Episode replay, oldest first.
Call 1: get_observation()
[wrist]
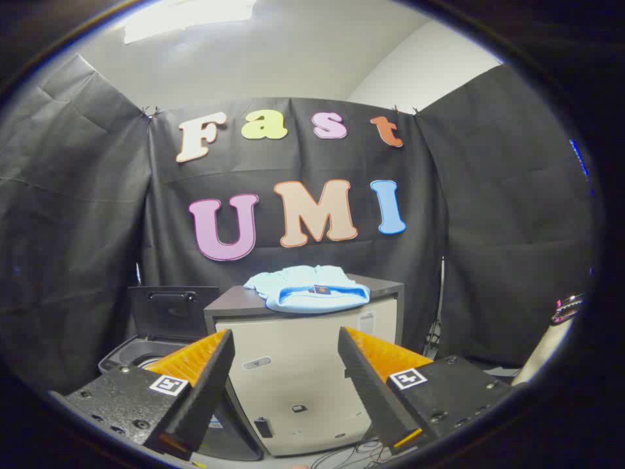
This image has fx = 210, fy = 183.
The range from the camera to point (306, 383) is 34.2 cm.
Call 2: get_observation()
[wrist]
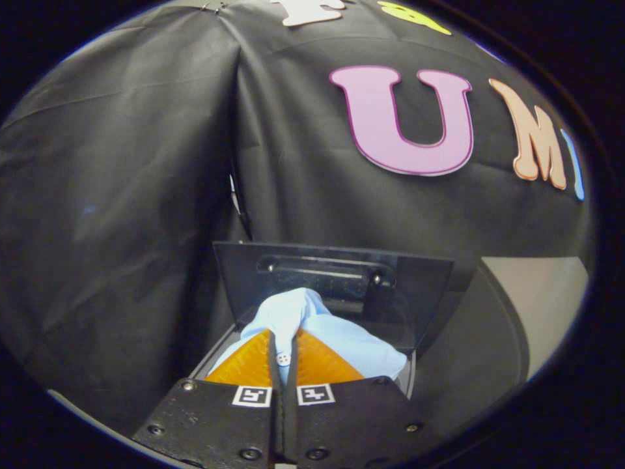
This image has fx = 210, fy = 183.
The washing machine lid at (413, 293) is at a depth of 25.3 cm.
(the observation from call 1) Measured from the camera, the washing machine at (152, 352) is 42.8 cm away.
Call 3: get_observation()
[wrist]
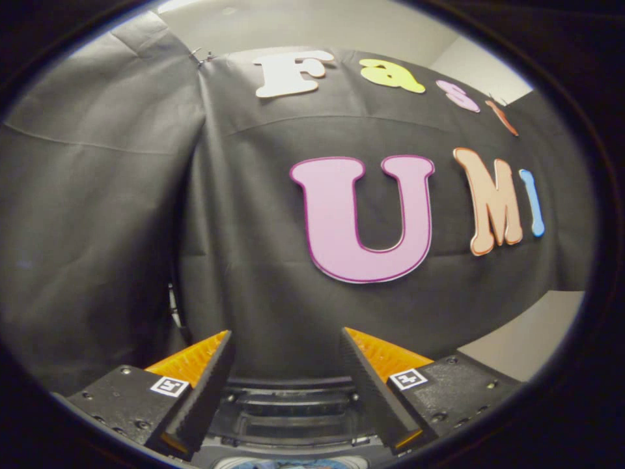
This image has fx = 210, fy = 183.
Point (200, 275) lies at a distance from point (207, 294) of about 5.2 cm.
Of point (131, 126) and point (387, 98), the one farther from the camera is point (387, 98).
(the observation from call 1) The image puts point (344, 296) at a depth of 34.8 cm.
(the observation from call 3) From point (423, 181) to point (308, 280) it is 38.9 cm.
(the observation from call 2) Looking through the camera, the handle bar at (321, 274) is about 27.0 cm away.
